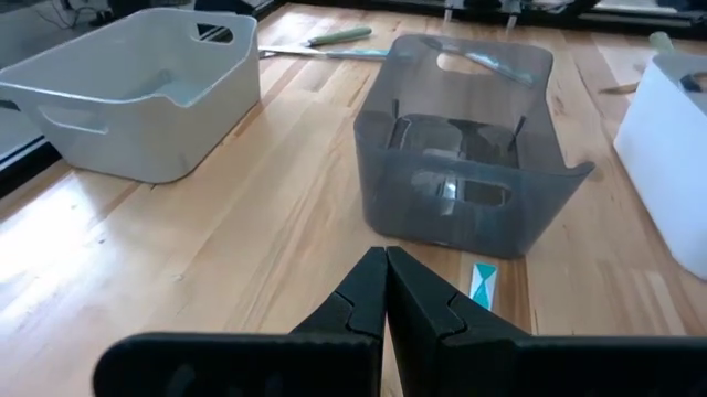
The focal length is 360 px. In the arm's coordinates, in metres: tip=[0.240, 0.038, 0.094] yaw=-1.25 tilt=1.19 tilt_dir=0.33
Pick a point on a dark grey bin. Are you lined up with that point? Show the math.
Dark grey bin: at (467, 186)
Where the gripper would land if lowered straight down: below the picture
Offset right in the picture ~ 0.055 m
Offset up in the picture ~ 0.095 m
Picture right, in the arm's axes = (cos(yaw), sin(yaw)) = (cos(-1.25), sin(-1.25)) = (0.315, -0.949)
Picture up, in the arm's axes = (-sin(yaw), cos(yaw)) = (0.949, 0.315)
Move = offset right * picture right + offset up * picture up = 0.055 * (0.315, -0.949) + 0.095 * (0.949, 0.315) = (0.107, -0.022) m
New position = tip + move = (0.240, 0.038) + (0.107, -0.022) = (0.347, 0.016) m
Length of the move = sqrt(0.107**2 + (-0.022)**2) = 0.109 m
Lined up (within 0.02 m)? 0.109 >= 0.02, so no
